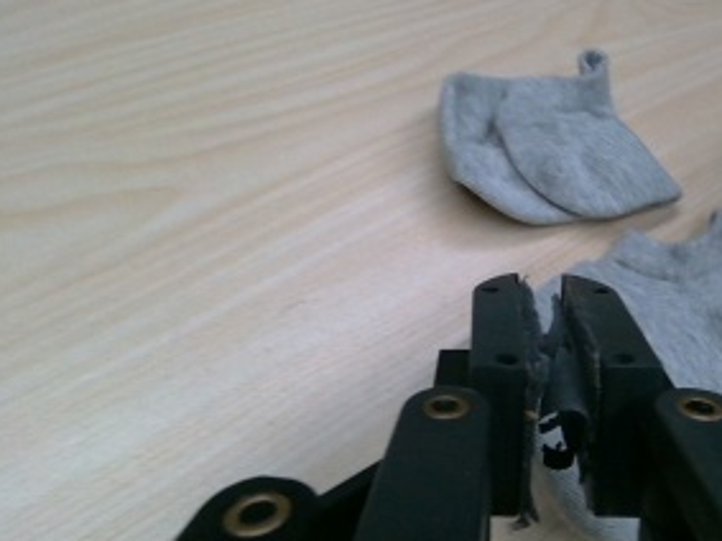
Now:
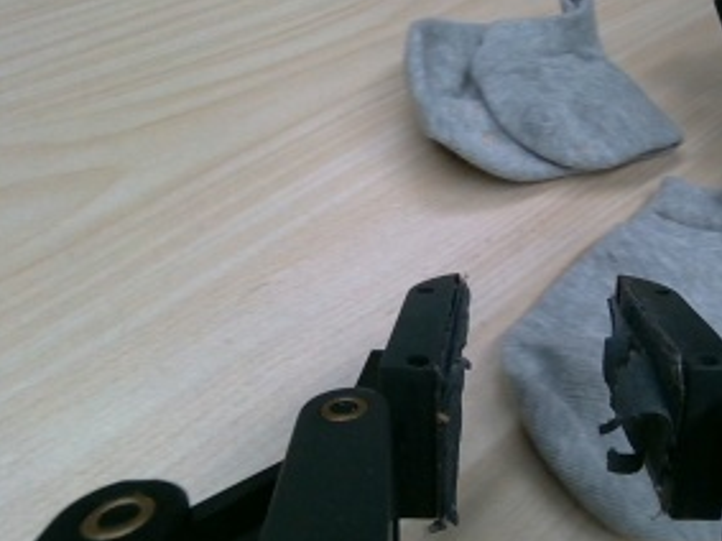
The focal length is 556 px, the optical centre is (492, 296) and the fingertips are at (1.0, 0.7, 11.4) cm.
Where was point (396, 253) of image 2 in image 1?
[420, 282]
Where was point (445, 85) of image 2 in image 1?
[470, 132]
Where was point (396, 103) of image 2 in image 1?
[425, 145]
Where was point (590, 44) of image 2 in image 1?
[603, 104]
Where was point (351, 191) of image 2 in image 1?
[382, 223]
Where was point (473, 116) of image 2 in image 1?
[494, 162]
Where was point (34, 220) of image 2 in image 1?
[102, 231]
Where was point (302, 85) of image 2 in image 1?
[342, 123]
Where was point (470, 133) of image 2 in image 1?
[492, 178]
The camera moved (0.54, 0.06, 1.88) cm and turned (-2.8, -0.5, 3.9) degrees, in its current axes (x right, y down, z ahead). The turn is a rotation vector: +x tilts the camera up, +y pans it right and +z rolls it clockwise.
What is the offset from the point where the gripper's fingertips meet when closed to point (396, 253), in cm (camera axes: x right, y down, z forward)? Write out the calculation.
In image 1: (420, 282)
Lens distortion: small
With the camera's turn undone = (420, 282) rotated by (2.8, 0.5, -3.9) degrees = (423, 260)
Parallax in x = 423 - 396 = 27 px
Pixels from centre = 423 - 492 = -69 px
Depth = (focal length · move right - pixels from centre · move ahead) / parallax = (556 · 0.54 - (-69) · 1.88) / 27 = (300.24 - (-129.72)) / 27 = 429.96 / 27 = 15.9 cm
Right of the camera = (x - centre x) · depth / focal length = (396 - 492) · 15.9 / 556 = -2.7 cm
Down from the camera = (y - centre y) · depth / focal length = (253 - 296) · 15.9 / 556 = -1.2 cm
From the fingertips = (right, down, depth) - fingertips = (-2.7, -1.2, 15.9) - (1.0, 0.7, 11.4) = (-3.7, -1.9, 4.5) cm
Between the fingers? no
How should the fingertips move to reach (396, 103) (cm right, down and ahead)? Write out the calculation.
In image 1: (425, 145)
Lens distortion: small
With the camera's turn undone = (425, 145) rotated by (2.8, 0.5, -3.9) degrees = (418, 120)
Parallax in x = 418 - 396 = 22 px
Pixels from centre = 418 - 492 = -74 px
Depth = (focal length · move right - pixels from centre · move ahead) / parallax = (556 · 0.54 - (-74) · 1.88) / 22 = (300.24 - (-139.12)) / 22 = 439.36 / 22 = 20.0 cm
Right of the camera = (x - centre x) · depth / focal length = (396 - 492) · 20.0 / 556 = -3.5 cm
Down from the camera = (y - centre y) · depth / focal length = (103 - 296) · 20.0 / 556 = -6.9 cm
From the fingertips = (right, down, depth) - fingertips = (-3.5, -6.9, 20.0) - (1.0, 0.7, 11.4) = (-4.5, -7.6, 8.6) cm
Between the fingers? no
